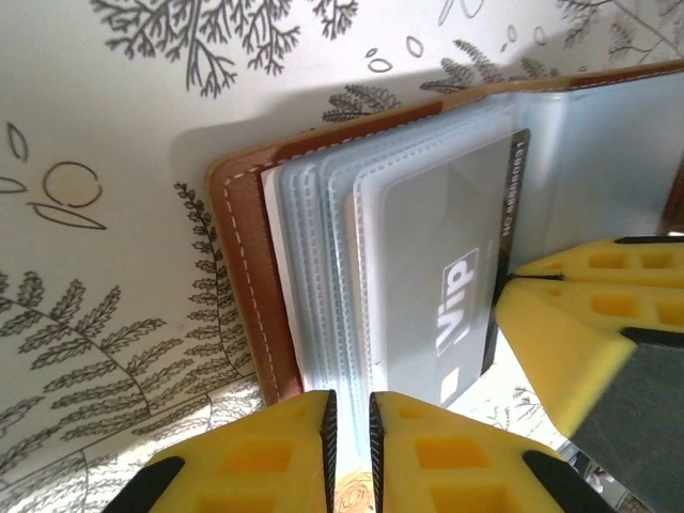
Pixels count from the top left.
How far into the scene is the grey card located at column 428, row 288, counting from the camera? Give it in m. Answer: Approximately 0.100 meters.
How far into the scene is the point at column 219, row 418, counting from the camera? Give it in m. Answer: Approximately 0.099 meters.
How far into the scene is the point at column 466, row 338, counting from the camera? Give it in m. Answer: Approximately 0.125 meters.
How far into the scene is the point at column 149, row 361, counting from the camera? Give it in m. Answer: Approximately 0.082 meters.
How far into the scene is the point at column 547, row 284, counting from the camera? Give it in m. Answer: Approximately 0.117 meters.
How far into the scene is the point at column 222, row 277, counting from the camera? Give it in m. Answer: Approximately 0.085 meters.
